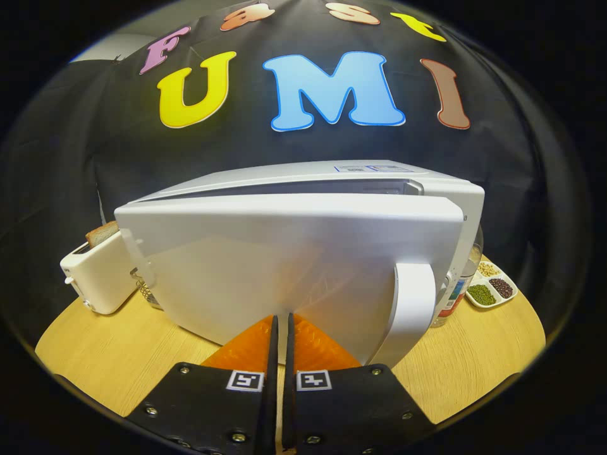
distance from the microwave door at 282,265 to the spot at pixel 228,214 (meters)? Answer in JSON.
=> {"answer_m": 0.049}
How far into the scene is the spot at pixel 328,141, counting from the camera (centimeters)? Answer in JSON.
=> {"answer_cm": 48.8}
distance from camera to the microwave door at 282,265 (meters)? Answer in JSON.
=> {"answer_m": 0.125}
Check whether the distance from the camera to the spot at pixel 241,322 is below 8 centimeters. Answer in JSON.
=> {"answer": false}
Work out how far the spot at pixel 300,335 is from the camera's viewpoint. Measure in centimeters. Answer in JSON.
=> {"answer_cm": 10.8}
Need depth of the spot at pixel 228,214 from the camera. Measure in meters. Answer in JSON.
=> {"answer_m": 0.118}
